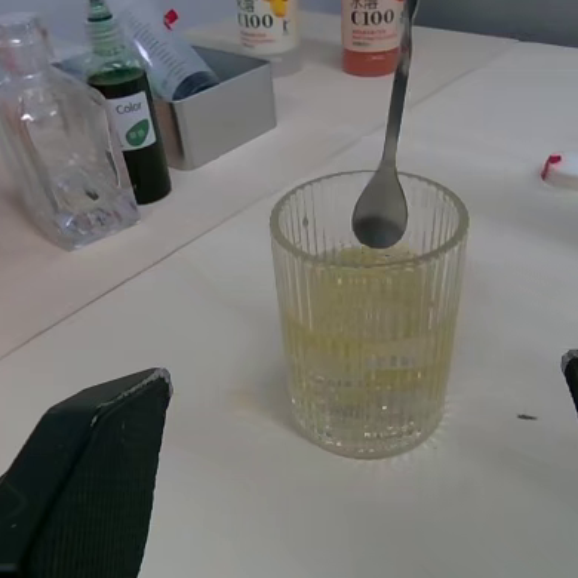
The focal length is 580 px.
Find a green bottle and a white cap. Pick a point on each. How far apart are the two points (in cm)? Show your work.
Green bottle: at (114, 73), depth ~ 36.2 cm
White cap: at (572, 169), depth ~ 39.1 cm
Offset in the image plane ~ 30.5 cm
Depth offset = 39.1 - 36.2 = 2.9 cm
Distance = sqrt(offset in the image plane**2 + depth offset**2) = sqrt(30.5**2 + 2.9**2) = 30.6 cm
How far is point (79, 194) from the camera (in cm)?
36.1
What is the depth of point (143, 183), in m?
0.40
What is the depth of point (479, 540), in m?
0.21
